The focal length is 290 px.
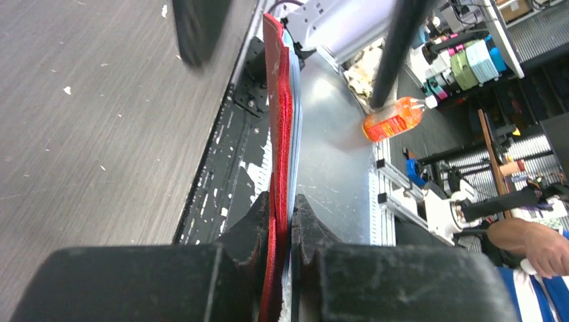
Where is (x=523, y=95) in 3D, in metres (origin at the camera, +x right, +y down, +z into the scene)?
(3.600, -1.014, 4.320)

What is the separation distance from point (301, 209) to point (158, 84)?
0.42 meters

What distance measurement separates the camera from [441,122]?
191.81 inches

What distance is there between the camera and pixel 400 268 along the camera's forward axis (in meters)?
0.03

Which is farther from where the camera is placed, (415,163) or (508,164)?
(415,163)

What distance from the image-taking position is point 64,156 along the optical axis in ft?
1.10

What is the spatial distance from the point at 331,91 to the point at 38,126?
0.66 meters

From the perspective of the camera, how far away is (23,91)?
32.6 centimetres

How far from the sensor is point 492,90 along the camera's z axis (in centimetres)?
461.3

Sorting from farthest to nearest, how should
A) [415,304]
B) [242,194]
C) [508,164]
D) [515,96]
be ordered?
[515,96]
[508,164]
[242,194]
[415,304]

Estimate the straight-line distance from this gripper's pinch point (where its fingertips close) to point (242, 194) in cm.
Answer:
35.0

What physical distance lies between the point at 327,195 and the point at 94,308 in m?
0.64

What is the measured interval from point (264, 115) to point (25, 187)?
386mm

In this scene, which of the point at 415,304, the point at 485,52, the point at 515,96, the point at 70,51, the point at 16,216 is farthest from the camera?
the point at 515,96

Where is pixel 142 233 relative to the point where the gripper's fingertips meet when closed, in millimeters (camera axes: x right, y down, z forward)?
(-178, 72, 217)

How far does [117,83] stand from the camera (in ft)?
1.32

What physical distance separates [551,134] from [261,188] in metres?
4.18

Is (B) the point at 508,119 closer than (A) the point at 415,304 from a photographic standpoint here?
No

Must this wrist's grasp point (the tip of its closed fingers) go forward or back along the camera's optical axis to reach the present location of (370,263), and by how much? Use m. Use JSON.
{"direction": "back", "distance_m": 0.117}

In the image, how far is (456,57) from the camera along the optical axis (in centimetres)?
426.2

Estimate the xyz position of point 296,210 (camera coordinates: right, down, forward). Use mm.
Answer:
(5, 18, 112)

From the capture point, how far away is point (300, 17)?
47.0 cm

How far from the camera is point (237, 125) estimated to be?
53.5 cm

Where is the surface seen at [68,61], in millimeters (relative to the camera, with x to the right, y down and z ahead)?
(-279, -131, 369)

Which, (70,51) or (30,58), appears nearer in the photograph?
(30,58)

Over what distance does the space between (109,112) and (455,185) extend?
13.785 feet

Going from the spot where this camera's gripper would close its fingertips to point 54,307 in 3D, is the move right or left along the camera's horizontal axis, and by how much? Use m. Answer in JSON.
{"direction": "left", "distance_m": 0.022}
